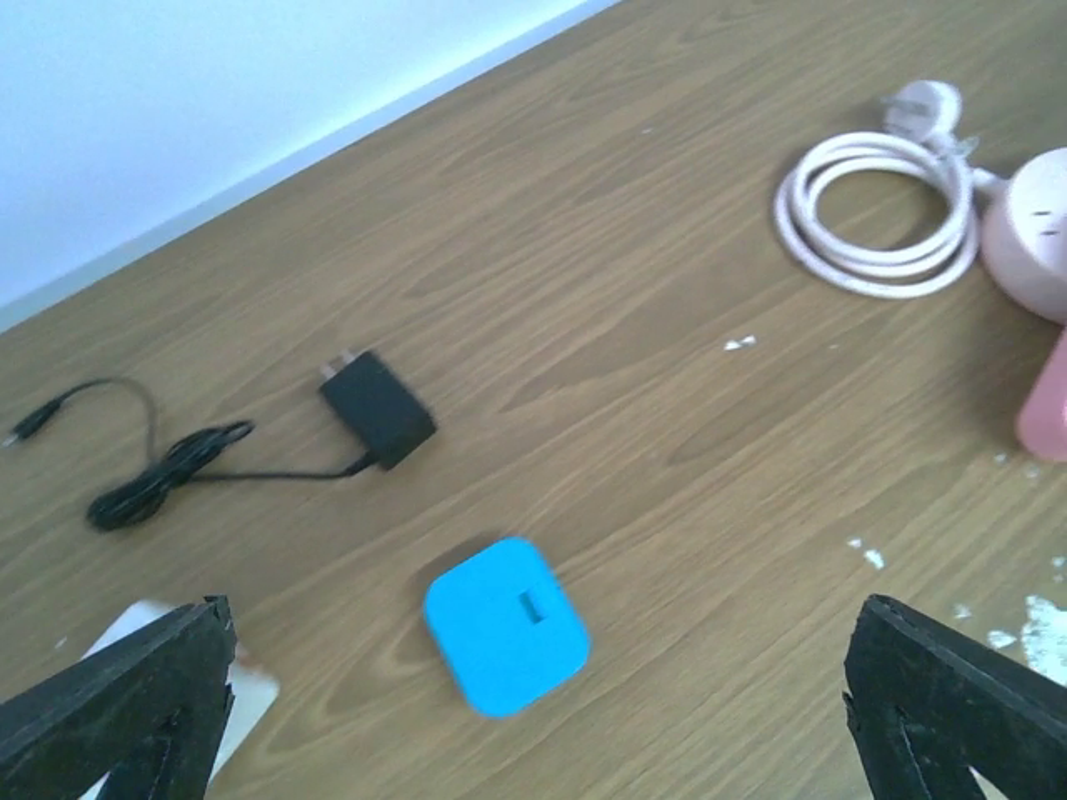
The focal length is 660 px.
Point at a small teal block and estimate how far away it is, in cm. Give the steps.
Position in the image: (505, 625)
Edge pixels: (465, 562), (544, 694)
Span in pixels = sqrt((544 - 465)**2 + (694 - 562)**2) = 154 px
Real span ~ 6.4 cm
Depth = focal length * real span / span in pixels = 660 * 6.4 / 154 = 27.4 cm
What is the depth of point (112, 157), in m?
0.367
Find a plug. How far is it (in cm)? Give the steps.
Position in the image: (379, 409)
Edge pixels: (347, 424), (403, 385)
Span in pixels = sqrt((403 - 347)**2 + (424 - 385)**2) = 68 px
Real span ~ 3.2 cm
Depth = focal length * real span / span in pixels = 660 * 3.2 / 68 = 31.1 cm
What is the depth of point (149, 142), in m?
0.372
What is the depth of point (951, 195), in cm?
36.5
